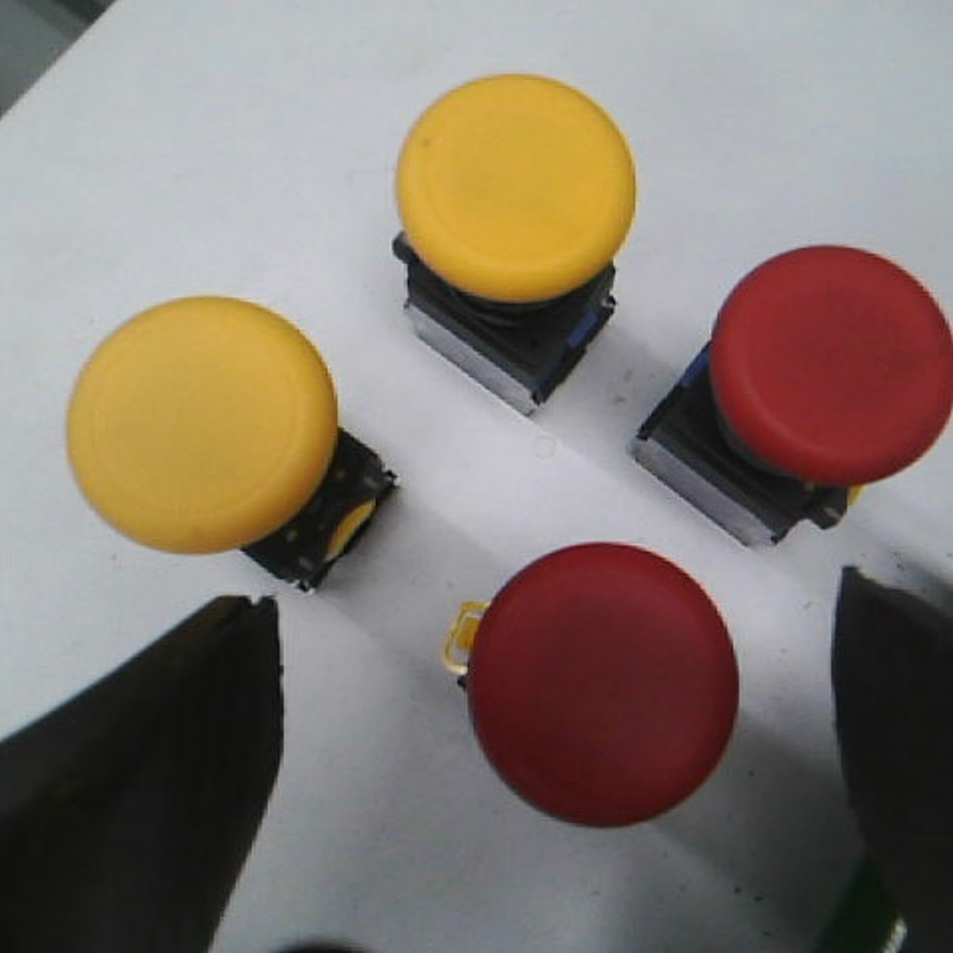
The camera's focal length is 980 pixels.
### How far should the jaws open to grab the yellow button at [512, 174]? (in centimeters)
3.7cm

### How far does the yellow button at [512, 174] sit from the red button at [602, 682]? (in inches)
3.1in

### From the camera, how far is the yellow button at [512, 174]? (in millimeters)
154mm

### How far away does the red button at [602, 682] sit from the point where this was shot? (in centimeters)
13.6cm

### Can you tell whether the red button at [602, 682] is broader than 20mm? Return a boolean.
true

